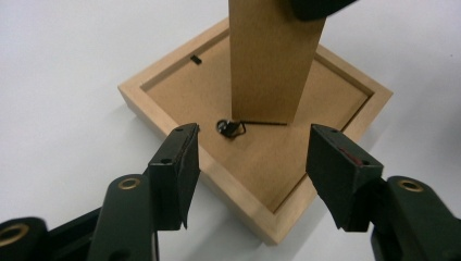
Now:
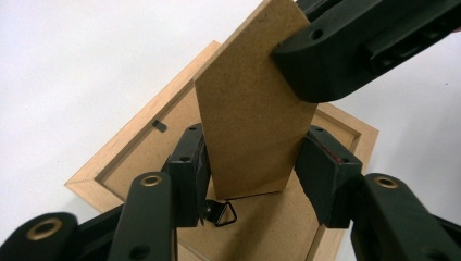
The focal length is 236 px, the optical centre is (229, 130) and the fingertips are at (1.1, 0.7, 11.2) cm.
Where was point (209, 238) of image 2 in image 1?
[220, 147]
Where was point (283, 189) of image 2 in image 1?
[290, 123]
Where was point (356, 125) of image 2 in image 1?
[370, 85]
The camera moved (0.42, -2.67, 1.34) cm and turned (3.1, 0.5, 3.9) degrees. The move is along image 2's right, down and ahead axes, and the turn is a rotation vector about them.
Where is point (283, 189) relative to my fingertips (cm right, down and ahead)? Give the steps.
Match in image 1: (290, 123)
Lens distortion: small
Without the rotation = (290, 123) rotated by (-3.1, -0.5, -3.9) degrees = (288, 132)
Parallax in y = 132 − 189 = -57 px
Pixels from centre = 132 − 130 = 2 px
Depth = (focal length × move down − pixels from centre × move ahead) ÷ parallax = (236 × (-2.67) − 2 × 1.34) ÷ (-57) = (-630.12 − 2.68) ÷ (-57) = -632.8 ÷ (-57) = 11.1 cm
Right of the camera = (x − centre x) × depth ÷ focal length = (283 − 229) × 11.1 ÷ 236 = 2.5 cm
Down from the camera = (y − centre y) × depth ÷ focal length = (189 − 130) × 11.1 ÷ 236 = 2.8 cm
Offset = (right, down, depth) − fingertips = (2.5, 2.8, 11.1) − (1.1, 0.7, 11.2) = (1.4, 2.1, -0.1) cm
Is that point where the fingertips would close? no
